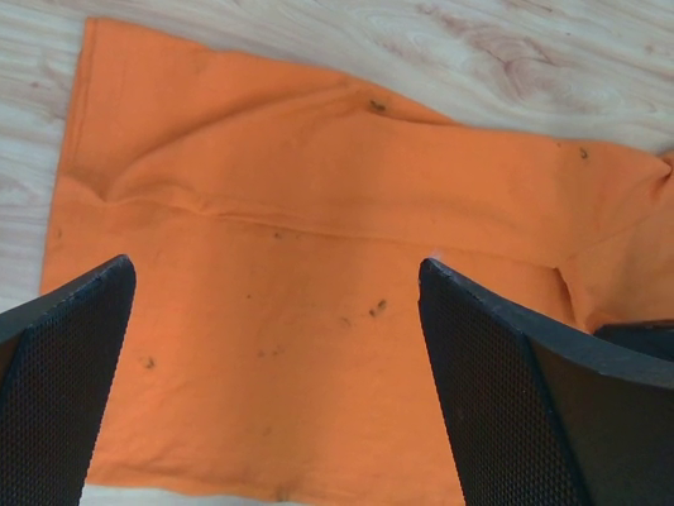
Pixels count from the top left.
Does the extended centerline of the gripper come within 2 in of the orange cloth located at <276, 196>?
No.
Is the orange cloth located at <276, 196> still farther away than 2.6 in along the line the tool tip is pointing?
Yes.
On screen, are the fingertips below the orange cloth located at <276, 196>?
Yes.
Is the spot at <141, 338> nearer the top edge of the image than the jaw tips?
No.
